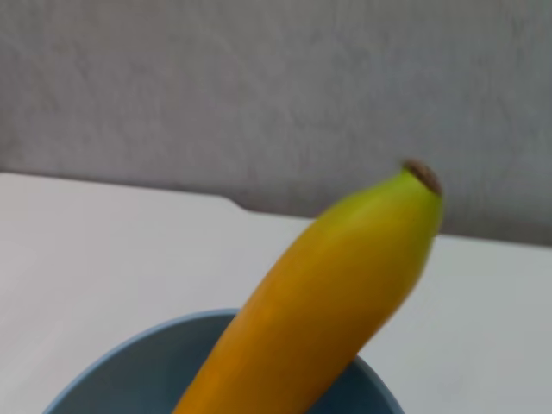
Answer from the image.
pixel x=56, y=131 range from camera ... 27.1 inches
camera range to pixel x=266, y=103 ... 21.1 inches
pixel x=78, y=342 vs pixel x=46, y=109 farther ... Pixel x=46, y=109
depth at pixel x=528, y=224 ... 20.2 inches
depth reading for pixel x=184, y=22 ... 20.3 inches
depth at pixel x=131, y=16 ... 21.1 inches
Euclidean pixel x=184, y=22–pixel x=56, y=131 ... 10.8 inches
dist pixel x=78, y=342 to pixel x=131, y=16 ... 12.7 inches
